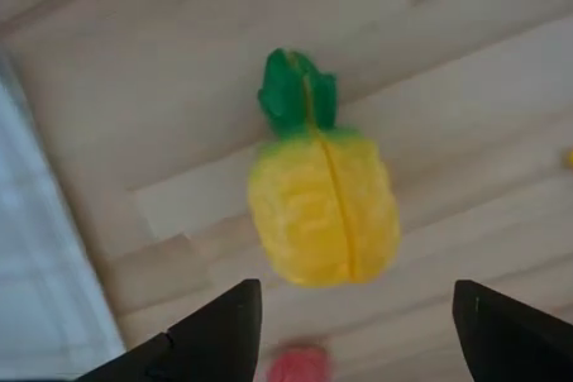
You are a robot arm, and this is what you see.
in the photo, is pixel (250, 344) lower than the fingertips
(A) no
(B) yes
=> B
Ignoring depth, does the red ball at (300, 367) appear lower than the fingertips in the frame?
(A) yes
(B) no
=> A
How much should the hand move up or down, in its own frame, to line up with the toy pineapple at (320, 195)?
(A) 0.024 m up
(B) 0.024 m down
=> A
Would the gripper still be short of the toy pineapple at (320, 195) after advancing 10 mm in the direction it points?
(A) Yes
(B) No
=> A
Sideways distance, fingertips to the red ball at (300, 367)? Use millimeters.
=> 20 mm left.
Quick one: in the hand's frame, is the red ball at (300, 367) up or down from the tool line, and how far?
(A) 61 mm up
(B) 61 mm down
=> B
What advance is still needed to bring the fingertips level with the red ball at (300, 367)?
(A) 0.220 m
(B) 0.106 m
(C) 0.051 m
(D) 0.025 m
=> C
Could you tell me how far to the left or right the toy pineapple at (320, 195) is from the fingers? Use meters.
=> 0.011 m left.
